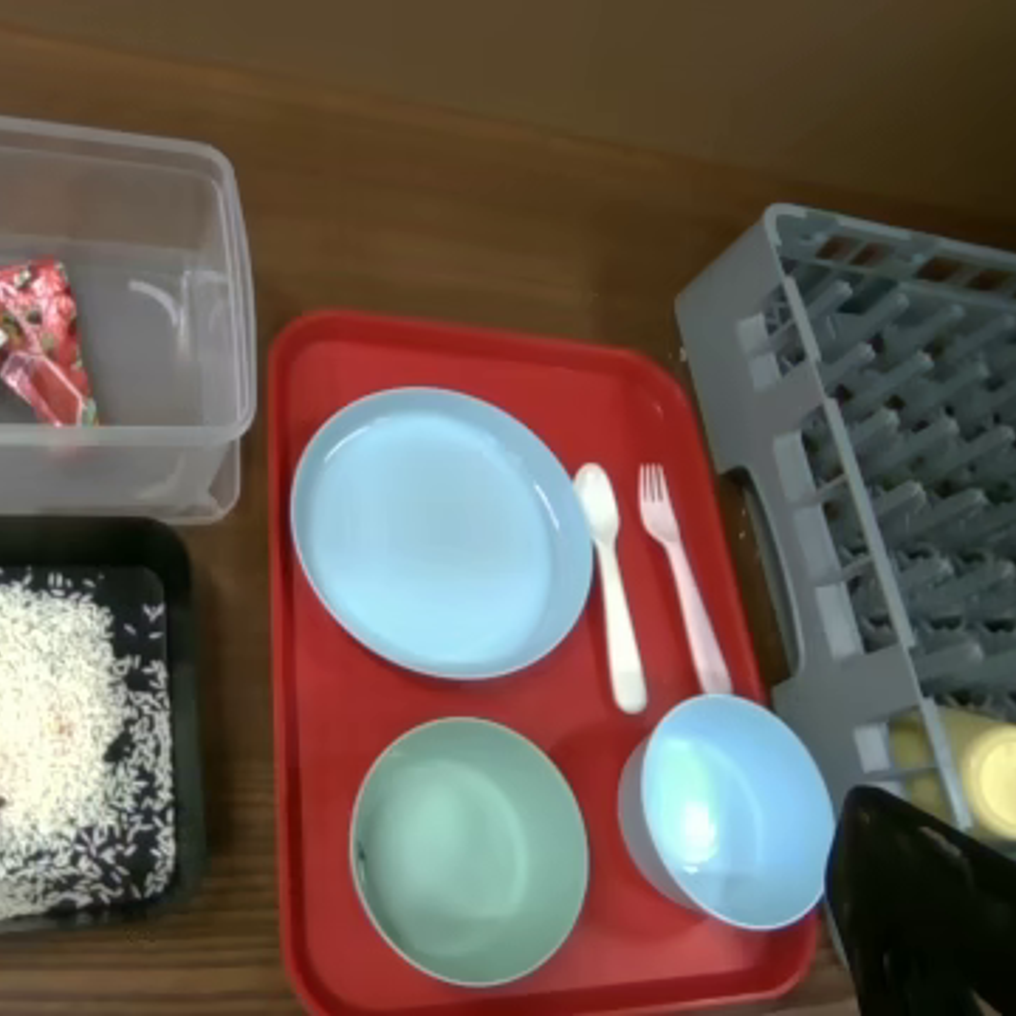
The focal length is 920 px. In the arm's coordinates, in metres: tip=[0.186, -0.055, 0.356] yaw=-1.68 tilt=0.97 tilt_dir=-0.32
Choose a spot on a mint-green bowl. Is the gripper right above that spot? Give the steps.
Mint-green bowl: at (469, 831)
Going straight down, the gripper lands at: (148, 948)
Gap right in the image ≈ 0.155 m
Gap up in the image ≈ 0.057 m
Image right, in the arm's axes = (cos(yaw), sin(yaw)) = (cos(-1.68), sin(-1.68)) = (-0.109, -0.994)
Image up, in the arm's axes = (-sin(yaw), cos(yaw)) = (0.994, -0.109)
Move = gap right × image right + gap up × image up = 0.155 × (-0.109, -0.994) + 0.057 × (0.994, -0.109) = (0.040, -0.160) m
Goal = tip + move = (0.186, -0.055) + (0.040, -0.160) = (0.226, -0.215) m
Distance to move = √(0.040² + (-0.160)²) = 0.165 m
Lined up (within 0.02 m)? 0.165 ≥ 0.02, so no
